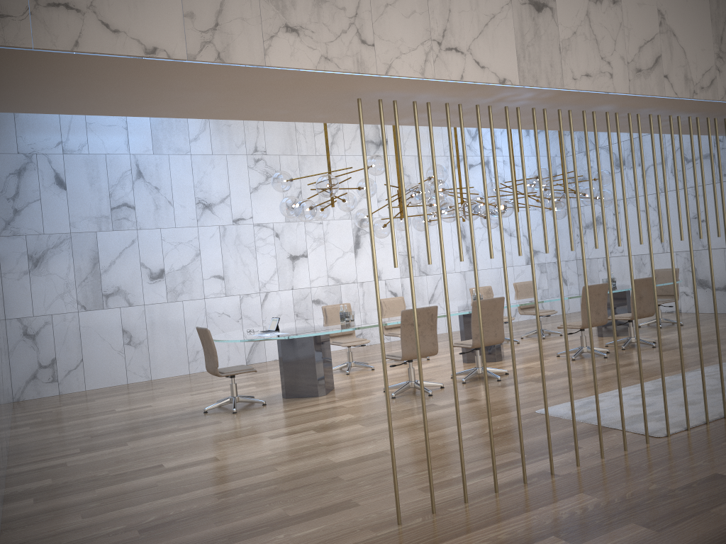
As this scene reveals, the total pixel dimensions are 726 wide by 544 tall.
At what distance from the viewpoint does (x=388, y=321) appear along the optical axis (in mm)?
7572

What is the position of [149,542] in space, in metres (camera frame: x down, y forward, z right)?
(1.58, 3.67, -1.25)

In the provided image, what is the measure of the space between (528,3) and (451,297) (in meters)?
9.75

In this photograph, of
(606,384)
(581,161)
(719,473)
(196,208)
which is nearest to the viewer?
(719,473)

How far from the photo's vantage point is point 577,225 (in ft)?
49.3

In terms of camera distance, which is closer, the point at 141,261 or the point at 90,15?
the point at 90,15

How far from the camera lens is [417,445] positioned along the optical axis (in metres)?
5.16

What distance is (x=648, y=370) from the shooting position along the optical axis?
7.30m

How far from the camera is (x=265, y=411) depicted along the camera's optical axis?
278 inches

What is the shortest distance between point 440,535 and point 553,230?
1236 cm

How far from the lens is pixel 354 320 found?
8202 millimetres

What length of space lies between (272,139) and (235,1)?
8730mm

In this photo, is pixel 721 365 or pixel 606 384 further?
pixel 606 384

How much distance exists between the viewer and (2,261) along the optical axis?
9.43m

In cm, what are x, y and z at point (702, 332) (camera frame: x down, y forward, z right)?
(95, 987, 534)

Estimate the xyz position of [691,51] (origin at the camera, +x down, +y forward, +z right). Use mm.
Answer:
(-1630, 4641, 2425)

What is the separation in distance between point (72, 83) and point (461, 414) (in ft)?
14.6

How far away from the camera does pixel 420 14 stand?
11.5 ft

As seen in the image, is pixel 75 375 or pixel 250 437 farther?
pixel 75 375

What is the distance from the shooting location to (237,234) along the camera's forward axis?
11183 millimetres

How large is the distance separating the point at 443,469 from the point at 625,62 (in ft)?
10.2

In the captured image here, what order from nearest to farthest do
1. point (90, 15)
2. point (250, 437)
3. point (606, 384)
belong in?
point (90, 15) → point (250, 437) → point (606, 384)

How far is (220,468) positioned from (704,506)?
3.42 m
